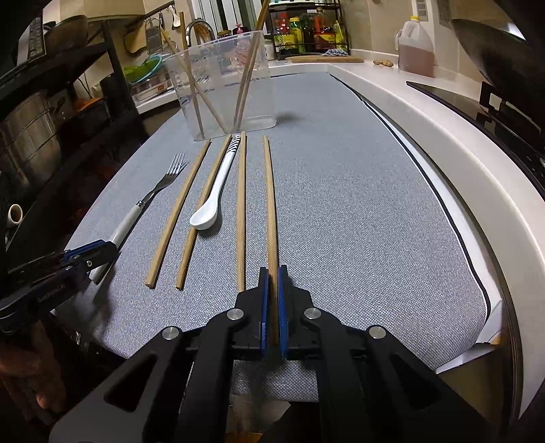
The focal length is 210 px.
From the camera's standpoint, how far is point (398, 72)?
437mm

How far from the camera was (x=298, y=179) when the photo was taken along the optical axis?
197 mm

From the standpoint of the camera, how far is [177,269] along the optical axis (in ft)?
0.482

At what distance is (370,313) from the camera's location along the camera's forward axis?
103 millimetres

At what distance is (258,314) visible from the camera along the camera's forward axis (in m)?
0.083

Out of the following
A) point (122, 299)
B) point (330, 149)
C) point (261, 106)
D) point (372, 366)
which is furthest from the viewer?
point (261, 106)

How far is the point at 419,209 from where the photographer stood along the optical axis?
0.482 feet

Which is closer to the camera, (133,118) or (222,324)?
(222,324)

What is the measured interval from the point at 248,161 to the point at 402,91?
276 mm

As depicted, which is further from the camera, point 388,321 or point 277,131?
point 277,131

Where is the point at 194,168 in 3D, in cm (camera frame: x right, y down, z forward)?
(-9.7, -6.8, 24.2)

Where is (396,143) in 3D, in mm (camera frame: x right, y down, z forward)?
(157, -101, 217)

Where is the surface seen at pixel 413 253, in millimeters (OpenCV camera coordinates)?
(99, 22, 122)

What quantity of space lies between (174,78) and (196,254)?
0.269m

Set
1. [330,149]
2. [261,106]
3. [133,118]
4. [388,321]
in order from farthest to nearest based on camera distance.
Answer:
[133,118] > [261,106] > [330,149] > [388,321]

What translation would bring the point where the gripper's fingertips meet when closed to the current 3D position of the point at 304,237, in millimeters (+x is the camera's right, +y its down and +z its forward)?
(22, -26, 21)

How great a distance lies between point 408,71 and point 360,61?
217mm

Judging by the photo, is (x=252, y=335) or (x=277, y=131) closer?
(x=252, y=335)

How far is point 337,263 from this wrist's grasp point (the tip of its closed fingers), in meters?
0.042

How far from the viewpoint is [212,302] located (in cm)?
12.5

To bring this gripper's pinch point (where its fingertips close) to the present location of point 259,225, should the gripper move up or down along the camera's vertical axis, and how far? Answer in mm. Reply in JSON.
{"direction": "up", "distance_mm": 35}

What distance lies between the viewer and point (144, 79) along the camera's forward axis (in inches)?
33.42

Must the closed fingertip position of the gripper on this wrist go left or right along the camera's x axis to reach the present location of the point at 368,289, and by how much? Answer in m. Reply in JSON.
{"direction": "right", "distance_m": 0.057}

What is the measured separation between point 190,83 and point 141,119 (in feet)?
2.377

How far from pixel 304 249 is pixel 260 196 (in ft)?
0.227

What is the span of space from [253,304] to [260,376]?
45 mm

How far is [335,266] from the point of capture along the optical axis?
129 mm
